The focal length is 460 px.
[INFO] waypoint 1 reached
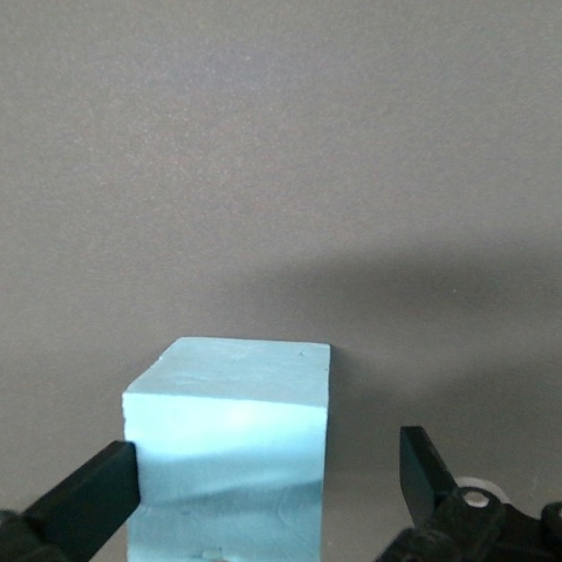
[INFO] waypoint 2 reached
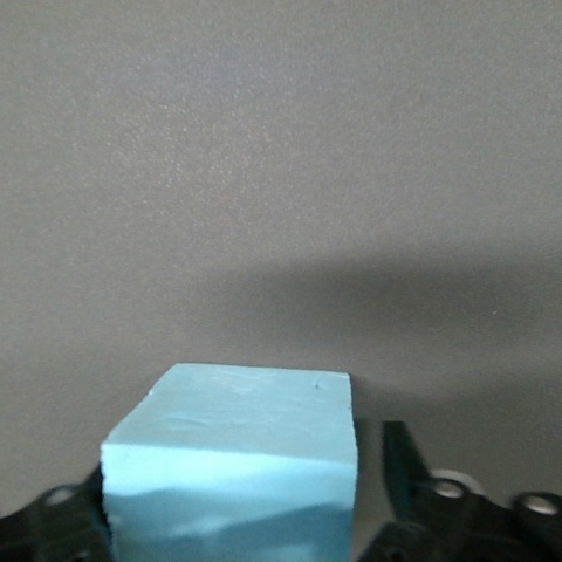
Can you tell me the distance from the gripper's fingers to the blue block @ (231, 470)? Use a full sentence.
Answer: From the fingertips, the distance to the blue block @ (231, 470) comes to 6.6 cm.
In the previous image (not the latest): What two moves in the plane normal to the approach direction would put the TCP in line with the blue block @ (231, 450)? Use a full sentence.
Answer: Centering the claw on the blue block @ (231, 450) means moving it 0.9 cm left and 1.7 cm up.
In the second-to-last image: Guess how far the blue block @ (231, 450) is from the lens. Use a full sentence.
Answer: The distance from the camera to the blue block @ (231, 450) is 13.1 cm.
